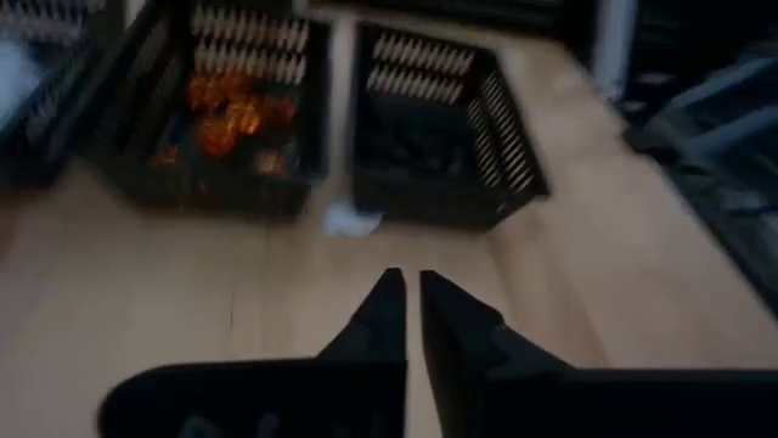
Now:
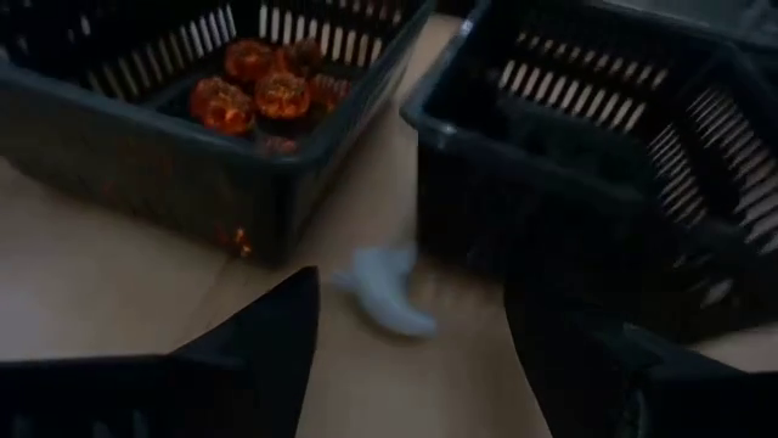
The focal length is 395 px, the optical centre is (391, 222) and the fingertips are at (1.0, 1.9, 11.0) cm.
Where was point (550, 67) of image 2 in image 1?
[401, 69]
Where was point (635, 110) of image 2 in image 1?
[455, 88]
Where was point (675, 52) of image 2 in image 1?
[472, 51]
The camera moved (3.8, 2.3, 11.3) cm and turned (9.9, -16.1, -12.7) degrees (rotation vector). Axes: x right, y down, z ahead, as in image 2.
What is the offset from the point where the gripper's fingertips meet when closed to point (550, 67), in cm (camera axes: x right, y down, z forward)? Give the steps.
Same point in image 1: (401, 69)
Lens distortion: small
With the camera's turn undone = (401, 69) rotated by (-9.9, 16.1, 12.7) degrees = (539, 155)
Parallax in y = 155 - 67 = 88 px
Pixels from centre = 155 - 222 = -67 px
Depth = (focal length × move down - pixels from centre × move ahead) / parallax = (395 × 2.3 - (-67) × 11.3) / 88 = (908.5 - (-757.1)) / 88 = 1665.6 / 88 = 18.9 cm
Right of the camera = (x - centre x) × depth / focal length = (550 - 391) × 18.9 / 395 = 7.6 cm
Down from the camera = (y - centre y) × depth / focal length = (67 - 222) × 18.9 / 395 = -7.4 cm
From the fingertips = (right, down, depth) - fingertips = (7.6, -7.4, 18.9) - (1.0, 1.9, 11.0) = (6.6, -9.3, 7.9) cm
Between the fingers? no
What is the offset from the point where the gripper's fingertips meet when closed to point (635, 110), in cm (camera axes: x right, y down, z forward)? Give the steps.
Same point in image 1: (455, 88)
Lens distortion: small
With the camera's turn undone = (455, 88) rotated by (-9.9, 16.1, 12.7) degrees = (595, 182)
Parallax in y = 182 - 110 = 72 px
Pixels from centre = 182 - 222 = -40 px
Depth = (focal length × move down - pixels from centre × move ahead) / parallax = (395 × 2.3 - (-40) × 11.3) / 72 = (908.5 - (-452)) / 72 = 1360.5 / 72 = 18.9 cm
Right of the camera ≈ 11.8 cm
Down from the camera ≈ -5.5 cm
From the fingertips = (right, down, depth) - fingertips = (11.8, -5.5, 18.9) - (1.0, 1.9, 11.0) = (10.8, -7.4, 7.9) cm
Between the fingers? no
